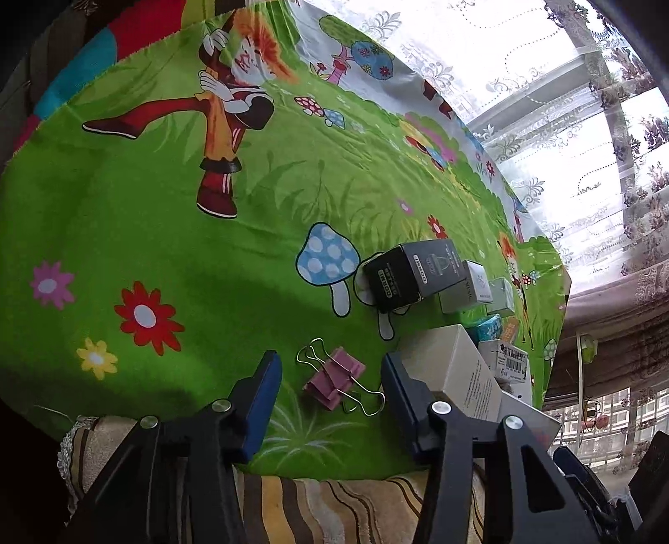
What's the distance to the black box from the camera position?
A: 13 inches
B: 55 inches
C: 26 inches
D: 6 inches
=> D: 6 inches
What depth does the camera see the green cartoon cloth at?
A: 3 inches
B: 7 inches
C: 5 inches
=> C: 5 inches
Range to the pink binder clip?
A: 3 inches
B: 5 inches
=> B: 5 inches
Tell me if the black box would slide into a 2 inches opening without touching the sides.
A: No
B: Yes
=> B: Yes
